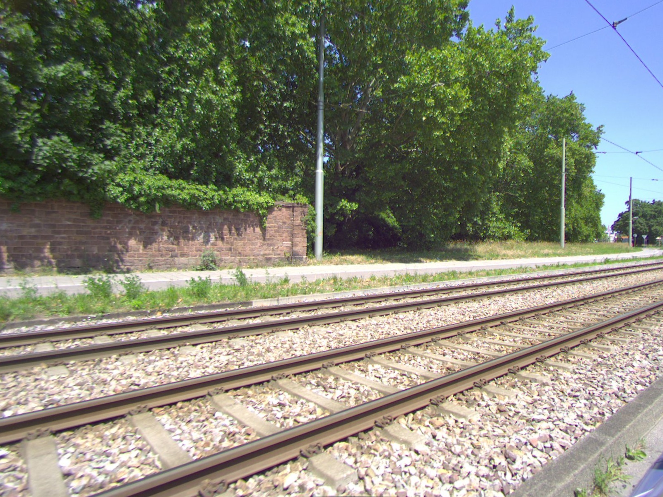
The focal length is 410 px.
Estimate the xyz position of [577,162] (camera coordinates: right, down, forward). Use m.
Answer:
(24.55, -8.31, 39.86)

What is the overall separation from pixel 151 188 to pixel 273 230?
444 centimetres

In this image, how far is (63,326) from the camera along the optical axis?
654 centimetres

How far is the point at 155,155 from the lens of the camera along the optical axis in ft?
43.5

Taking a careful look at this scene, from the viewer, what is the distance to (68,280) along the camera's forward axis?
34.9ft

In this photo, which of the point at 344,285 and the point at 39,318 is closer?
the point at 39,318

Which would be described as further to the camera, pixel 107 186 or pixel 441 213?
pixel 441 213

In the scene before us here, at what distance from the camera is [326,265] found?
1629cm

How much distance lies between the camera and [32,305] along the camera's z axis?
23.4 feet

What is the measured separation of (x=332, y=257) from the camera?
18981 mm

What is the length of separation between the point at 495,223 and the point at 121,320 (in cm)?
3886

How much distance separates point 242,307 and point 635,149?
69.6 feet

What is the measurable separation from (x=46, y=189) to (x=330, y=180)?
1317 centimetres

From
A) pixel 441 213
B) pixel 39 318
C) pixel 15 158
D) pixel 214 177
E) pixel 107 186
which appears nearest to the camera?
pixel 39 318

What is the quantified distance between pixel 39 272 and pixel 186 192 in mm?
4327

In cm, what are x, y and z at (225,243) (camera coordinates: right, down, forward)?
(-361, -17, 1432)

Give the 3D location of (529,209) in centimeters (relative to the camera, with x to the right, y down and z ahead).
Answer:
(2073, -390, 4193)

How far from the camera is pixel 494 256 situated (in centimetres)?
2426

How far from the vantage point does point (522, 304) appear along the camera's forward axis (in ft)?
29.0

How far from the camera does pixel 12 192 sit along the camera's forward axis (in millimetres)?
10799

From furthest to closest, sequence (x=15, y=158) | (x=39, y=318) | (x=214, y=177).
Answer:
(x=214, y=177)
(x=15, y=158)
(x=39, y=318)

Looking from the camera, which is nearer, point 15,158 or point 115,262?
point 15,158

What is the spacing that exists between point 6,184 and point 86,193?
5.61ft
